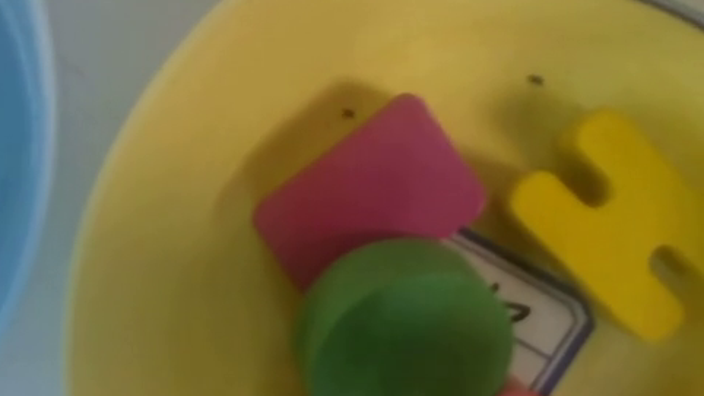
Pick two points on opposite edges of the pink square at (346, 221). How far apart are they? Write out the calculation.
Real span ≈ 3.3 cm
Opposite edges: (284, 267), (452, 146)
Span in pixels = √((452 - 284)² + (267 - 146)²) = 207 px
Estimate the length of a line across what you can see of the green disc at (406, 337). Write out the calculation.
Real span ≈ 3.2 cm
Opposite edges: (301, 369), (507, 307)
Span in pixels = √((507 - 301)² + (369 - 307)²) = 215 px
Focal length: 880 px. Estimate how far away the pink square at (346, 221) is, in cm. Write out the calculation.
Depth = focal length × real span / span in pixels = 880 × 3.3 / 207 = 14.0 cm
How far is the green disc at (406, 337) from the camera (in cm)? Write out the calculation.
Depth = focal length × real span / span in pixels = 880 × 3.2 / 215 = 13.1 cm
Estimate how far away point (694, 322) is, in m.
0.148
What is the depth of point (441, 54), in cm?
14.8
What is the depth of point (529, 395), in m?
0.148
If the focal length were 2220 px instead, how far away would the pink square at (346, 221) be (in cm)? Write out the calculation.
Depth = focal length × real span / span in pixels = 2220 × 3.3 / 207 = 35.4 cm
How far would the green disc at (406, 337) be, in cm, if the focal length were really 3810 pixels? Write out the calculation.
Depth = focal length × real span / span in pixels = 3810 × 3.2 / 215 = 56.7 cm
